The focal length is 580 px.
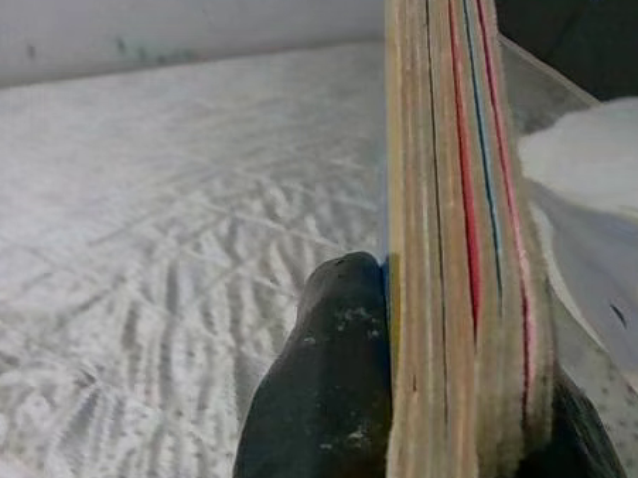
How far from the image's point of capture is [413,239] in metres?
0.068

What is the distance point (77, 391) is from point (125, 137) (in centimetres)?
54.2

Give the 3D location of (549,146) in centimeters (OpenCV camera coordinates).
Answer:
(25.1, -10.1, 61.1)

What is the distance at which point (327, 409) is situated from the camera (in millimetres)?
61

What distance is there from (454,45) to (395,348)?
48 millimetres

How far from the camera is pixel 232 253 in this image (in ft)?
2.309

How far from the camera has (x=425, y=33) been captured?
0.287ft

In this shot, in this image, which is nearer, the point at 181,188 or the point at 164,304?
the point at 164,304

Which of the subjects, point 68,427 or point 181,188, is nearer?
point 68,427

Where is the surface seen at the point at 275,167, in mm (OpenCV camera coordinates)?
(-64, -105, 862)

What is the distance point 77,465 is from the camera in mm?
491

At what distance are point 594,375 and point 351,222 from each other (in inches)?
13.43

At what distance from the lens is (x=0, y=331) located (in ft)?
2.094

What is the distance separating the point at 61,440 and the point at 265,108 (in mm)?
673

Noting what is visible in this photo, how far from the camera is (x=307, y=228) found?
729 mm

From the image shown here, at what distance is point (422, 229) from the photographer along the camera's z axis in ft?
0.224

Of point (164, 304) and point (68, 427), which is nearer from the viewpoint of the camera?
point (68, 427)

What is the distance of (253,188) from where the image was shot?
2.687 feet

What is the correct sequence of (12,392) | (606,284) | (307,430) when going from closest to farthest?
(307,430) → (606,284) → (12,392)

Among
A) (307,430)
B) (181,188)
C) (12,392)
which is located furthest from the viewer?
(181,188)

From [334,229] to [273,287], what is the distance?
0.401ft

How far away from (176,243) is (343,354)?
69.1cm

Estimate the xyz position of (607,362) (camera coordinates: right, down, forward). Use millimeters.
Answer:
(269, 116, 515)
